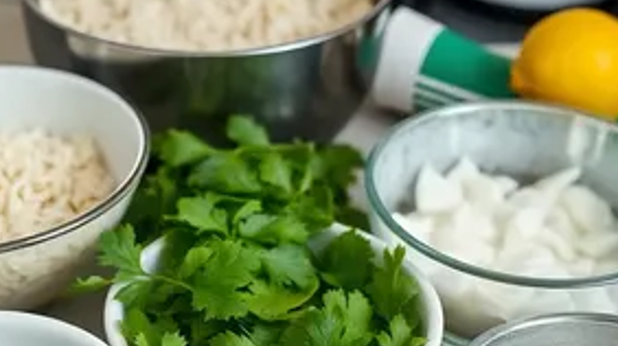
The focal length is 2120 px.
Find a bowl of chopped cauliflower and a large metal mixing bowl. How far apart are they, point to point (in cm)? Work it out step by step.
Bowl of chopped cauliflower: pixel (215, 12), depth ≈ 106.5 cm
Large metal mixing bowl: pixel (224, 77), depth ≈ 99.2 cm
Gap across the image ≈ 4.2 cm
Depth gap = 106.5 − 99.2 = 7.3 cm
Straight-line distance = √(gap across the image² + depth gap²) = √(4.2² + 7.3²) = 8.4 cm
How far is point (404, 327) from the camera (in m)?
0.859
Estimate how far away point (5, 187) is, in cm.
95.0
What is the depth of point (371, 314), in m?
0.884
